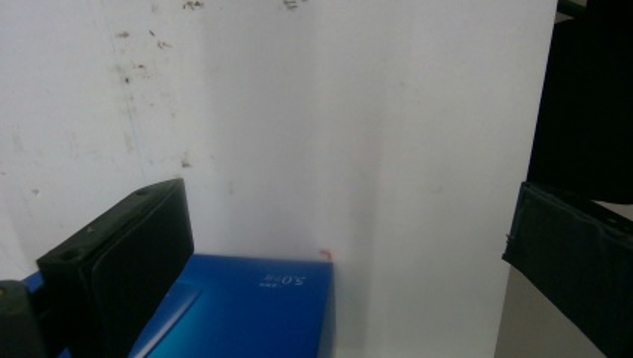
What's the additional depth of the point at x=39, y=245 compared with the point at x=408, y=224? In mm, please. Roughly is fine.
around 61 mm
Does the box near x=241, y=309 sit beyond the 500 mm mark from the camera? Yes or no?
no
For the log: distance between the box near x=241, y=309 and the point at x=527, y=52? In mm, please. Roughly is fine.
around 252 mm
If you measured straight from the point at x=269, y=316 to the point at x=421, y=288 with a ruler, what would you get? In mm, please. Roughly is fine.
around 131 mm
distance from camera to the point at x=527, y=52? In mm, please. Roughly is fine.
around 203 mm
